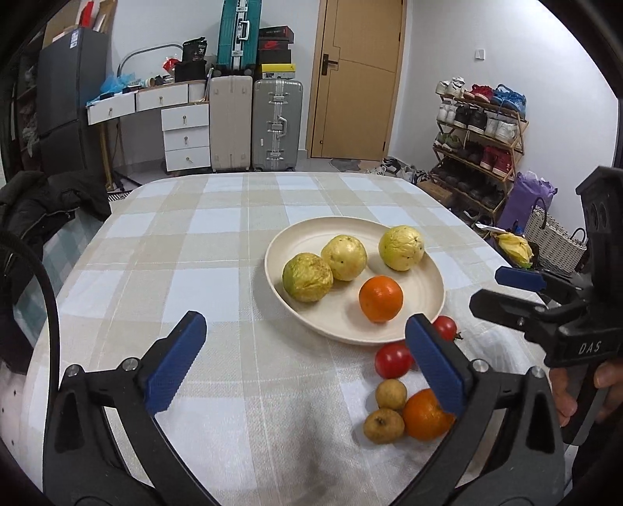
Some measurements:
* **grip width for the orange @ (381,297):** 5 cm.
